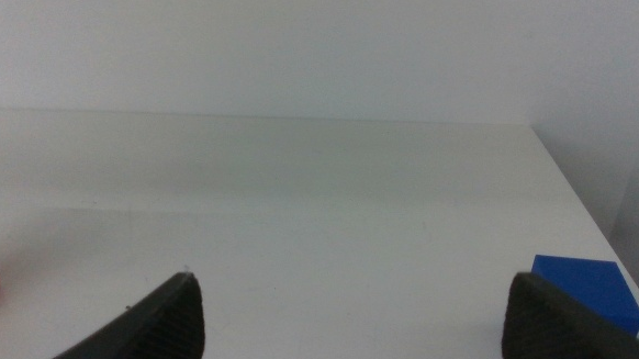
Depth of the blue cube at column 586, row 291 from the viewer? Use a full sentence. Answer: The range from the camera to the blue cube at column 586, row 291 is 10.9 inches.
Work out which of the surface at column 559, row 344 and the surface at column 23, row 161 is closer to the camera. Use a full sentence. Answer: From the camera's viewpoint, the closer of the surface at column 559, row 344 and the surface at column 23, row 161 is the surface at column 559, row 344.
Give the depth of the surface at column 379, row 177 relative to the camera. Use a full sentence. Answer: From the viewpoint of this photo, the surface at column 379, row 177 is 20.3 inches away.
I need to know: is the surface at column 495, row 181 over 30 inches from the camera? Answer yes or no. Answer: No
